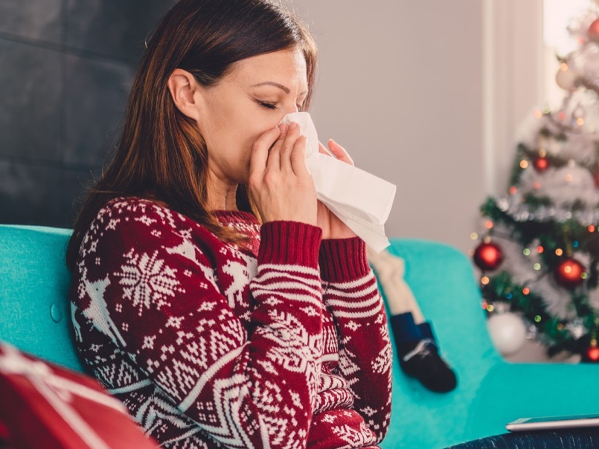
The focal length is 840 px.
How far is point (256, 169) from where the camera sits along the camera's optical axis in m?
1.19

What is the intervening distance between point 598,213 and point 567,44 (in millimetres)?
1060

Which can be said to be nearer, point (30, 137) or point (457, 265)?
point (457, 265)

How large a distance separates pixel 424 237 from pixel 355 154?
1.55 ft

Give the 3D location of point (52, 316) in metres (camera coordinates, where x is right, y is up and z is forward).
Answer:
(-0.34, -0.12, 1.15)

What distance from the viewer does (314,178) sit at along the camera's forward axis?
126 centimetres

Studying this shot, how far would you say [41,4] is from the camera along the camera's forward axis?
3.21 metres

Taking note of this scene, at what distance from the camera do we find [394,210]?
12.1ft

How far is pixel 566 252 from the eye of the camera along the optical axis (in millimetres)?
2834

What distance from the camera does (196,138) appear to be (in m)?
1.25

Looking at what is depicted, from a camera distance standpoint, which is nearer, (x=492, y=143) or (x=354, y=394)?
(x=354, y=394)

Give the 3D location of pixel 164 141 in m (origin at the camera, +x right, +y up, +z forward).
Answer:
(-0.20, 0.12, 1.24)

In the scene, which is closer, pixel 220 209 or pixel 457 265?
pixel 220 209

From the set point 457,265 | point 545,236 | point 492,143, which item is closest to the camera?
point 457,265

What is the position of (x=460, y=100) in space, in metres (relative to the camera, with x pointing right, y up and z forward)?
(0.68, 0.52, 3.49)

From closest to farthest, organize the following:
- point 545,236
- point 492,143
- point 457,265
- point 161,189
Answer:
point 161,189 → point 457,265 → point 545,236 → point 492,143

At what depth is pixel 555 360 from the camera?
10.7ft

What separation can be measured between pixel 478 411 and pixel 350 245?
0.76 metres

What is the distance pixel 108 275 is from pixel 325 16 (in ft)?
9.56

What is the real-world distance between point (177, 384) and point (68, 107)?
2.56 m

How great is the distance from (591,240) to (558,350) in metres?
0.40

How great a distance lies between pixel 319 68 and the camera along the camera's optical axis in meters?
3.69

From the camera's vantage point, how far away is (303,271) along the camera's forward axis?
1067 mm
